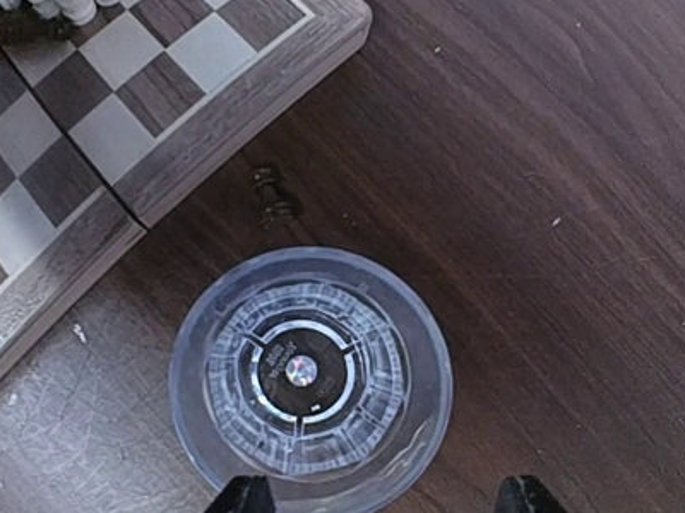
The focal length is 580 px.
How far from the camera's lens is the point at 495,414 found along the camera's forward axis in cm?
26.0

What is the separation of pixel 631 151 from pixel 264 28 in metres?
0.204

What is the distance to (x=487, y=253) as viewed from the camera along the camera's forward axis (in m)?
0.271

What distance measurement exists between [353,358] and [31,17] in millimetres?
212

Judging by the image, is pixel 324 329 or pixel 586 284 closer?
pixel 324 329

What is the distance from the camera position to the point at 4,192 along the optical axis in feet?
0.737

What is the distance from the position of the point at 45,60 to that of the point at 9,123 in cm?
3.4

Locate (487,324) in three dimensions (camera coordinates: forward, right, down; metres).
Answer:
(0.266, 0.067, 0.032)

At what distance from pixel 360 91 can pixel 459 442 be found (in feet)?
0.570

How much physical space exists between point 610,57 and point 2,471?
1.271 ft

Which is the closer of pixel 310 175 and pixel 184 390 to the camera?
pixel 184 390

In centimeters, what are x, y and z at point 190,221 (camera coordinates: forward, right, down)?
(25.8, -6.9, -1.5)

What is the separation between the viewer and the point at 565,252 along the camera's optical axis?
0.902ft

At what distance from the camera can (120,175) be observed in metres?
0.231

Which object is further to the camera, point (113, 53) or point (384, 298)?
point (113, 53)

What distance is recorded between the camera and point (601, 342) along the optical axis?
271 millimetres

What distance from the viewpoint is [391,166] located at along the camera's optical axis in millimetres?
272

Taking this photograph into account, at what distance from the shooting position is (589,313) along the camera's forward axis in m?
0.272

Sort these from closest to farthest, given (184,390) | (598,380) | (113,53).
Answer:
1. (184,390)
2. (113,53)
3. (598,380)

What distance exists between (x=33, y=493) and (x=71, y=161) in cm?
15.4

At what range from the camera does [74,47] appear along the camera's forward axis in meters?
0.237

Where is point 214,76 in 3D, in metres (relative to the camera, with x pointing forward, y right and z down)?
(0.242, -0.057, -0.078)

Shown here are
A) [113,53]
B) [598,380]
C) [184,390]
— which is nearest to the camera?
[184,390]
